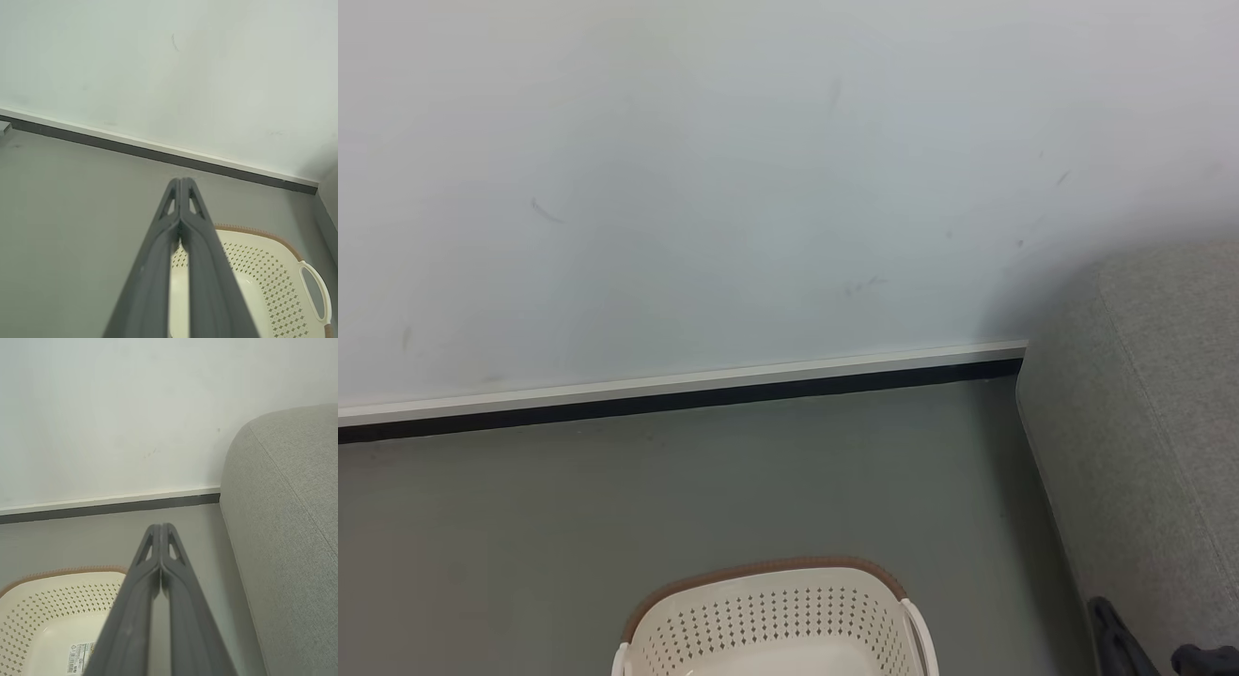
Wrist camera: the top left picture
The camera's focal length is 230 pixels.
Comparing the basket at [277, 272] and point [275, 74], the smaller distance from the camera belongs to the basket at [277, 272].
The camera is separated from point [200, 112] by 63.0 cm.
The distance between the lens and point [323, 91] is 57.7 cm.
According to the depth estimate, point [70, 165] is 64.0 cm from the camera.
